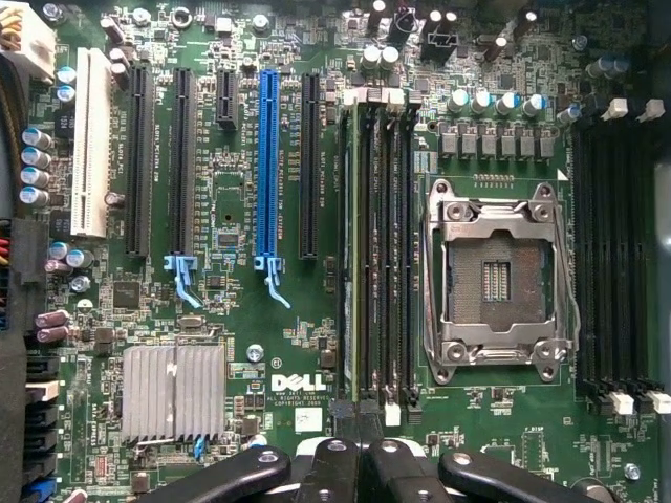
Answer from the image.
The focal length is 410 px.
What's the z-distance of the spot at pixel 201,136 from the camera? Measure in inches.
About 8.1 in
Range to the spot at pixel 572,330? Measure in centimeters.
About 21.5 cm
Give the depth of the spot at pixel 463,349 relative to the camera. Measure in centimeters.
About 20.7 cm
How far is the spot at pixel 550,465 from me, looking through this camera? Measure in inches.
About 8.4 in
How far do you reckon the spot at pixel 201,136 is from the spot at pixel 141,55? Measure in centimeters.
About 5.1 cm
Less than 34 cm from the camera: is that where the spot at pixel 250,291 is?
Yes
